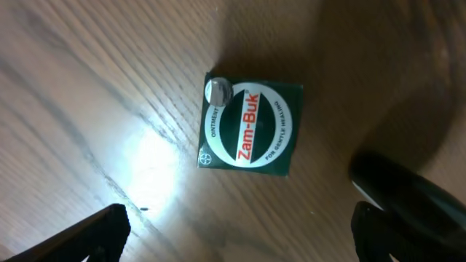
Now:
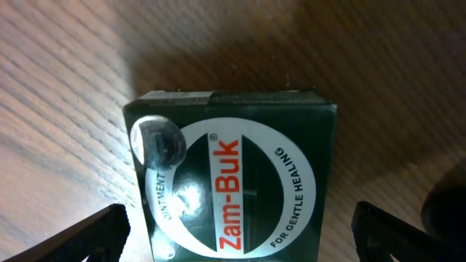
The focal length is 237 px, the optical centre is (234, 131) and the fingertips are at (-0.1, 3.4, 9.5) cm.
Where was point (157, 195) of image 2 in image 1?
[211, 120]
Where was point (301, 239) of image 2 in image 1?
[281, 156]
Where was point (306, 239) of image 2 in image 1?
[284, 156]
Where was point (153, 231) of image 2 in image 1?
[202, 144]
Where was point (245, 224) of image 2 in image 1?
[253, 143]
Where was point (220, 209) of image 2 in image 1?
[242, 132]
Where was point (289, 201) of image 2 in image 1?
[278, 131]
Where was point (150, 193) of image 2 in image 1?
[207, 119]
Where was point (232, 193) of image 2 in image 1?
[250, 123]
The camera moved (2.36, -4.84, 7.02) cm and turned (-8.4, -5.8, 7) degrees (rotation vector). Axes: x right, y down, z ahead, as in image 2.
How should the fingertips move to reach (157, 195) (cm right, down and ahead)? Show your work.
In image 1: (211, 120)
Lens distortion: small
Without the rotation = (211, 120) rotated by (8.4, 5.8, -7) degrees = (232, 86)
Parallax in y = 86 - 195 = -109 px
Pixels from centre = 86 - 131 = -45 px
Depth = (focal length * move down - pixels from centre * move ahead) / parallax = (237 * (-4.84) - (-45) * 7.02) / (-109) = (-1147.08 - (-315.9)) / (-109) = -831.18 / (-109) = 7.6 cm
Right of the camera = (x - centre x) * depth / focal length = (157 - 234) * 7.6 / 237 = -2.5 cm
Down from the camera = (y - centre y) * depth / focal length = (195 - 131) * 7.6 / 237 = 2.1 cm
From the fingertips = (right, down, depth) - fingertips = (-2.5, 2.1, 7.6) - (-0.1, 3.4, 9.5) = (-2.4, -1.3, -1.9) cm
Would closing now pinch that exact spot? no
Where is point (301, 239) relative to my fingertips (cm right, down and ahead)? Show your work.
In image 1: (281, 156)
Lens distortion: small
Without the rotation = (281, 156) rotated by (8.4, 5.8, -7) degrees = (307, 114)
Parallax in y = 114 - 239 = -125 px
Pixels from centre = 114 - 131 = -17 px
Depth = (focal length * move down - pixels from centre * move ahead) / parallax = (237 * (-4.84) - (-17) * 7.02) / (-125) = (-1147.08 - (-119.34)) / (-125) = -1027.74 / (-125) = 8.2 cm
Right of the camera = (x - centre x) * depth / focal length = (301 - 234) * 8.2 / 237 = 2.3 cm
Down from the camera = (y - centre y) * depth / focal length = (239 - 131) * 8.2 / 237 = 3.7 cm
From the fingertips = (right, down, depth) - fingertips = (2.3, 3.7, 8.2) - (-0.1, 3.4, 9.5) = (2.4, 0.3, -1.3) cm
Would closing now pinch that exact spot? maybe
